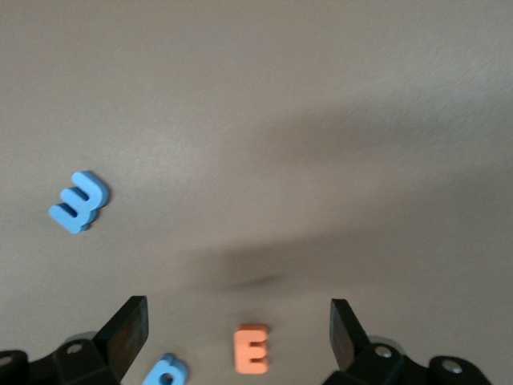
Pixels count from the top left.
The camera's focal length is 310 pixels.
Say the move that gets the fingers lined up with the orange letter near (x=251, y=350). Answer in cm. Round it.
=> 1 right / 4 down
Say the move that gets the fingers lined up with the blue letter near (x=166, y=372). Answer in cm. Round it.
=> 6 left / 7 down
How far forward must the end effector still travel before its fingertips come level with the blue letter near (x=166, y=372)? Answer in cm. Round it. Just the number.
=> 5
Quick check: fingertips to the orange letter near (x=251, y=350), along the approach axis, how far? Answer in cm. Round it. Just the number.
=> 4
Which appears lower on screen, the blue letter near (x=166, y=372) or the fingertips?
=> the blue letter near (x=166, y=372)
